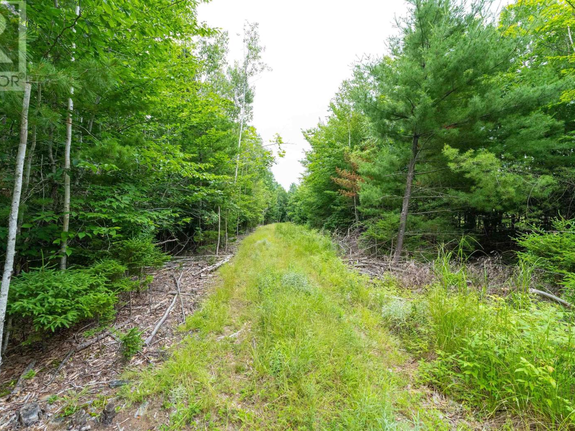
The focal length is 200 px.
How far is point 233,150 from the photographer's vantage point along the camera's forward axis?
8.48m

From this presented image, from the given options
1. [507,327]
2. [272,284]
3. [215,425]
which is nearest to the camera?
[215,425]

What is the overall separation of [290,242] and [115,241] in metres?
7.02

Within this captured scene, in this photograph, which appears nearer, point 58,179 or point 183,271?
point 58,179

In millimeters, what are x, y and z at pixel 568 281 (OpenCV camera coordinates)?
(4364, 1039, 3318)

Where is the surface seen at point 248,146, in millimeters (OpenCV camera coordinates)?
(-1976, -3389, 9685)

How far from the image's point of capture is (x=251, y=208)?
15.2m

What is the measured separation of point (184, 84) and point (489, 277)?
776cm

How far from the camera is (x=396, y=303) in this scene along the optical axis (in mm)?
3335

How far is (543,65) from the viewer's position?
683 centimetres

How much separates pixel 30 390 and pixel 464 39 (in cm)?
938

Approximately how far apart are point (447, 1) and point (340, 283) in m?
7.63

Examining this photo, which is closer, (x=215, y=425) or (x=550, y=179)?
(x=215, y=425)

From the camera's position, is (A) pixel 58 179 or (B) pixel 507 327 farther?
(A) pixel 58 179

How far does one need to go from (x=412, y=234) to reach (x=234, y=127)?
8961mm

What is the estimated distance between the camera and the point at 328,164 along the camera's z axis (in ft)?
39.3

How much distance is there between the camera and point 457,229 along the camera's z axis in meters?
6.92

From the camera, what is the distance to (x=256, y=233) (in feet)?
55.9

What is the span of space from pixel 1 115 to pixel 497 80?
33.6 ft

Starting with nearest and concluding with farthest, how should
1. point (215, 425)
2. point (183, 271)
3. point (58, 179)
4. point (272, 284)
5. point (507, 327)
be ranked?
point (215, 425) < point (507, 327) < point (58, 179) < point (272, 284) < point (183, 271)

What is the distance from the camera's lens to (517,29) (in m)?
5.19

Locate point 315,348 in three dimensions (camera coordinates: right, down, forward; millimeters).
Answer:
(331, 1647, 2468)

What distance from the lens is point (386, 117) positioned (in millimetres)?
5827
